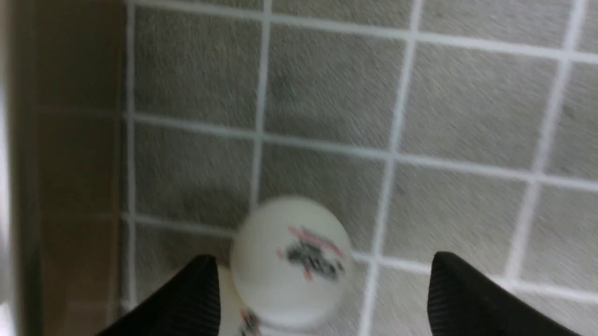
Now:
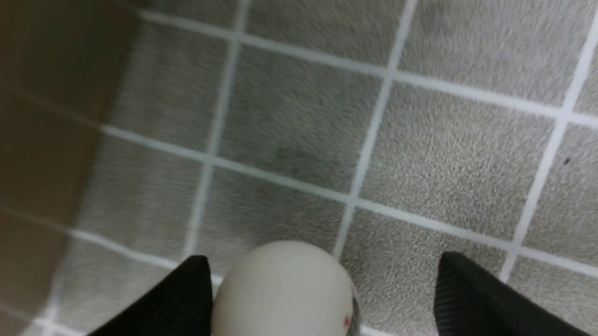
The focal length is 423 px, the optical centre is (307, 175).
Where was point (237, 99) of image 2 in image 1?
[144, 177]
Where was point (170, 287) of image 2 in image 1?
on the gripper
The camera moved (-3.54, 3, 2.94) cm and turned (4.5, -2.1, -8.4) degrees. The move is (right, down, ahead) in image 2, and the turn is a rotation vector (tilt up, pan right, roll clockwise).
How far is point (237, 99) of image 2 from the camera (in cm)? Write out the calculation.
Match in image 1: (144, 177)
Lens distortion: small
Corrected for the turn = (144, 177) rotated by (-4.5, 2.1, 8.4) degrees = (160, 187)
Shift in y = 187 - 99 = 88 px
Pixels from centre = 187 - 175 = 12 px
Depth = (focal length × move down - pixels from centre × move ahead) / shift = (423 × 3 - 12 × 2.94) / 88 = (1269 - 35.28) / 88 = 1233.72 / 88 = 14.0 cm
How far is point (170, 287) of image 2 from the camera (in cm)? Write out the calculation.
Match in image 1: it moves with the camera, so can't triangulate
Estimated depth ≈ 9.6 cm
